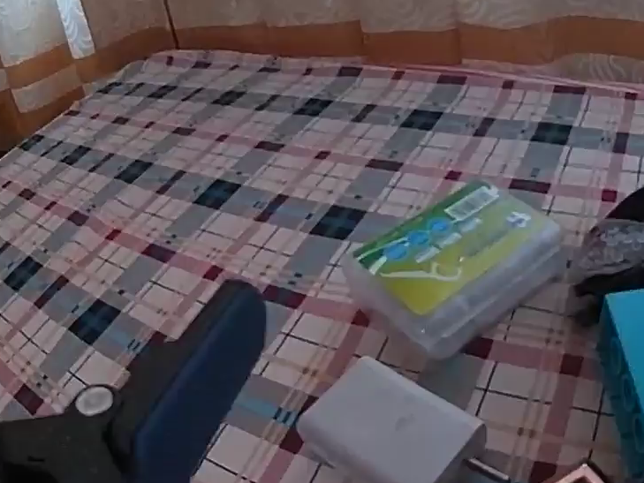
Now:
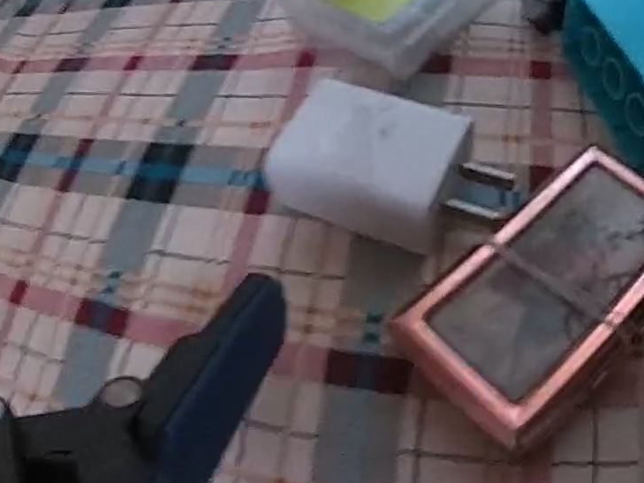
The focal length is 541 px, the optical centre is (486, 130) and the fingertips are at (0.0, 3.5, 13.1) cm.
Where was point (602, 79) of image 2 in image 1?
[620, 387]
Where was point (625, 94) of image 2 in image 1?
[633, 411]
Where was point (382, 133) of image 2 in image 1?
[400, 423]
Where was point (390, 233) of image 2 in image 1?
out of view
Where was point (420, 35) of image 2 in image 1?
[459, 328]
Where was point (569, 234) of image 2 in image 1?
out of view
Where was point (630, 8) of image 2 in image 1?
out of view
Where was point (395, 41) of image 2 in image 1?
[433, 333]
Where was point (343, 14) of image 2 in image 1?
[392, 298]
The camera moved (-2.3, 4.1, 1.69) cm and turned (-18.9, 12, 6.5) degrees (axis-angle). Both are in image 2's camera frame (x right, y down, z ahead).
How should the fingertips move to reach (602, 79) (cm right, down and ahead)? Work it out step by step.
In image 1: (620, 387)
Lens distortion: too large to triangulate
Estimated depth: about 16.5 cm
Right of the camera = (x - centre x) * depth / focal length = (602 - 486) * 16.5 / 541 = 3.5 cm
Down from the camera = (y - centre y) * depth / focal length = (79 - 130) * 16.5 / 541 = -1.6 cm
From the fingertips = (right, down, depth) - fingertips = (3.5, -1.6, 16.5) - (0.0, 3.5, 13.1) = (3.5, -5.1, 3.4) cm
Between the fingers? no
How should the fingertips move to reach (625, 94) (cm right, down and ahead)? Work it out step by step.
In image 1: (633, 411)
Lens distortion: too large to triangulate
Estimated depth: about 15.4 cm
Right of the camera = (x - centre x) * depth / focal length = (625 - 486) * 15.4 / 541 = 4.0 cm
Down from the camera = (y - centre y) * depth / focal length = (94 - 130) * 15.4 / 541 = -1.0 cm
From the fingertips = (right, down, depth) - fingertips = (4.0, -1.0, 15.4) - (0.0, 3.5, 13.1) = (4.0, -4.5, 2.3) cm
Between the fingers? no
